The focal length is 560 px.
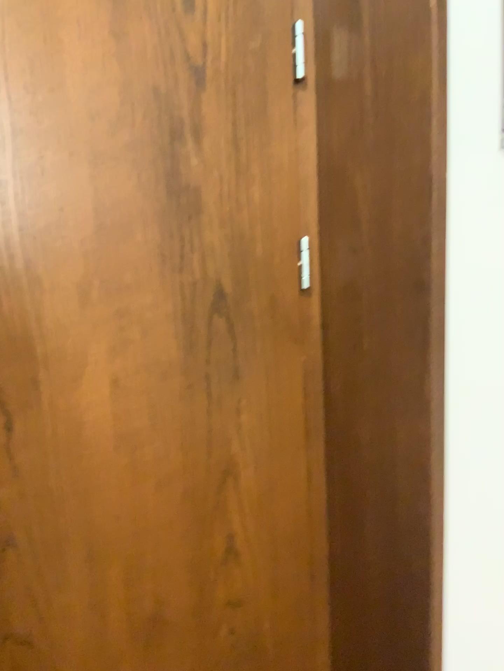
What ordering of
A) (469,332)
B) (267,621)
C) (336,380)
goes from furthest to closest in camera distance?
(267,621)
(336,380)
(469,332)

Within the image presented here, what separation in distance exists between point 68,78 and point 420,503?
0.80m

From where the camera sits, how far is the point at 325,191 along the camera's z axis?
36.4 inches

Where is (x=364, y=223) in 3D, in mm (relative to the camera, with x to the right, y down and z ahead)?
(175, -162, 861)

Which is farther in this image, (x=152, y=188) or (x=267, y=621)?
(x=267, y=621)

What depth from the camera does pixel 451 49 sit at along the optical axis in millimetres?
726

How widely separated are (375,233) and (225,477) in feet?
1.57

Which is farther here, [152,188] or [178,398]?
[178,398]

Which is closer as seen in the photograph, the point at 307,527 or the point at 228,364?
the point at 228,364

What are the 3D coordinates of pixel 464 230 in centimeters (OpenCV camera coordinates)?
(30, -13, 77)

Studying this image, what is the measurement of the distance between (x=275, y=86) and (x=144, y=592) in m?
0.87

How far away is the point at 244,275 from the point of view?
938mm

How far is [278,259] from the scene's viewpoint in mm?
960

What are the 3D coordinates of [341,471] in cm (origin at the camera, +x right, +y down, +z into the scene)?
(16, 25, 99)

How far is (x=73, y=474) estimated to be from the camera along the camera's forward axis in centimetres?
86

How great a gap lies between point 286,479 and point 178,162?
580mm

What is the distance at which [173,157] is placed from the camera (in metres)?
0.87

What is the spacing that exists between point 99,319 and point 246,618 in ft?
2.00

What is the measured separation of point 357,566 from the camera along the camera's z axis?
1.02m

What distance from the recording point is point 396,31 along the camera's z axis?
0.76 m

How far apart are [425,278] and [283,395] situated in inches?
13.7

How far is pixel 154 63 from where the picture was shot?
2.76 ft

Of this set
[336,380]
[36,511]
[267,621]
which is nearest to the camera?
[36,511]
